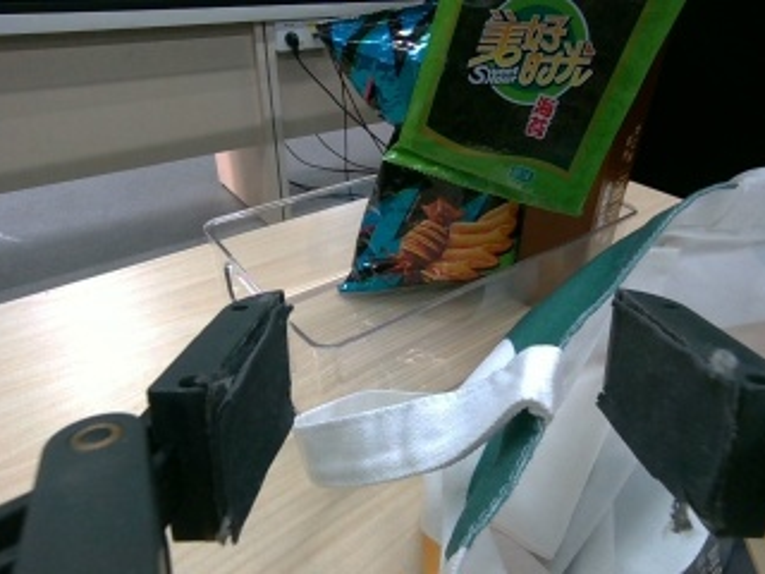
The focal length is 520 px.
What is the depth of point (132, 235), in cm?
166.5
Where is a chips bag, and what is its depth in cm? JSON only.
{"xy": [536, 65], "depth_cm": 26.5}
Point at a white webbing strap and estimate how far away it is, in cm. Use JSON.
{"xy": [386, 436], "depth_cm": 17.3}
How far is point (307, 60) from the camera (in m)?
1.510
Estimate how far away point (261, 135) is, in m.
1.569
